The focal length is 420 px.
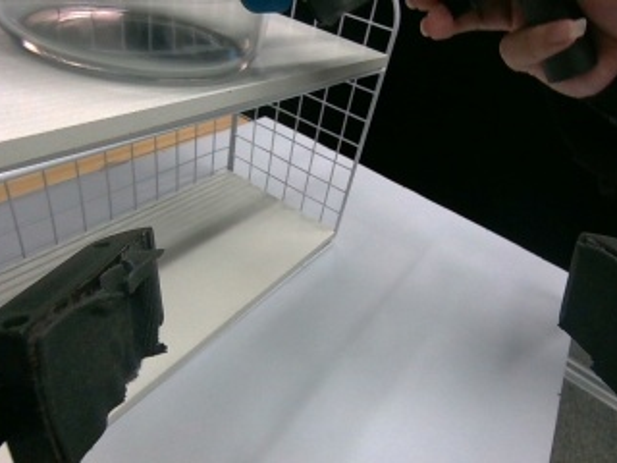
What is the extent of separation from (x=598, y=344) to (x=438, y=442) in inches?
10.23

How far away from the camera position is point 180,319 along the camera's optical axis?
1.052ft

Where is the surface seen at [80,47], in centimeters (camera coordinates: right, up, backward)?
(-9.6, 7.7, -17.7)

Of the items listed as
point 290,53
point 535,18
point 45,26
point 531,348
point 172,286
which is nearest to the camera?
point 45,26

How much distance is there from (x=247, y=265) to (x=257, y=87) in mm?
194

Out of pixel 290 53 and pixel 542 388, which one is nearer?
pixel 290 53

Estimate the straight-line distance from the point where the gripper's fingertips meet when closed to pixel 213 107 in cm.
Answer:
12.5

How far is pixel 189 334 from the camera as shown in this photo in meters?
0.311

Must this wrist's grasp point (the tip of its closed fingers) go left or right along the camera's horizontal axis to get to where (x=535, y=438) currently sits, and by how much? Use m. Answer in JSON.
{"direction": "right", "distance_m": 0.161}

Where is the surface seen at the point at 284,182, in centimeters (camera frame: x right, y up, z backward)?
(-2.6, 5.5, -46.8)

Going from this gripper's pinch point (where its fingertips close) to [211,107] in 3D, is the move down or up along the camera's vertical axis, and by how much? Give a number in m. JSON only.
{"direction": "up", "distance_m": 0.067}

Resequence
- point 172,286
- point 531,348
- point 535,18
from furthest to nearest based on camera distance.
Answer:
1. point 531,348
2. point 172,286
3. point 535,18

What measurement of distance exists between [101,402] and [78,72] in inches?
6.55

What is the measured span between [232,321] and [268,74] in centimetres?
19.2

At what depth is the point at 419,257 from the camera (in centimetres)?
46.6

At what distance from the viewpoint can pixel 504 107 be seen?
87.7 centimetres

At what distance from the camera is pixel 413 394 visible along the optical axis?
12.75 inches

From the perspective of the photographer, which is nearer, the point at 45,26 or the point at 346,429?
the point at 45,26

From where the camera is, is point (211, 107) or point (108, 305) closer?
point (108, 305)

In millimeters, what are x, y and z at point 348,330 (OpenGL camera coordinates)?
(35, -86, -362)

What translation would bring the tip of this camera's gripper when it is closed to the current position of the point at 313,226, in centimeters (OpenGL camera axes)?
(-0.8, 1.3, -33.4)

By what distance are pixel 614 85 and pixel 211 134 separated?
0.472m

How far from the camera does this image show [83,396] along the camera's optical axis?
0.207 ft

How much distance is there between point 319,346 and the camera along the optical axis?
34.4 cm

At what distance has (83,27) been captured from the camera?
179mm

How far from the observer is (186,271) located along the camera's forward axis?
0.360 m

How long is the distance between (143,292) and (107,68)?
0.468 ft
